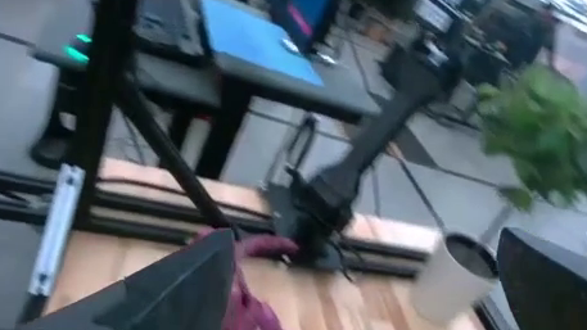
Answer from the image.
<question>Compute the depth of the spot at pixel (166, 44) in camera coordinates. Report lengths in m.</question>
<answer>About 0.892 meters</answer>
<question>Depth ordering question: the spot at pixel (118, 227) in front of the spot at pixel (168, 85) relative to the camera?</question>
<answer>Yes</answer>
<question>Distance of the spot at pixel (374, 226) from the lens? Report lengths in m.</question>
<answer>About 0.929 meters</answer>
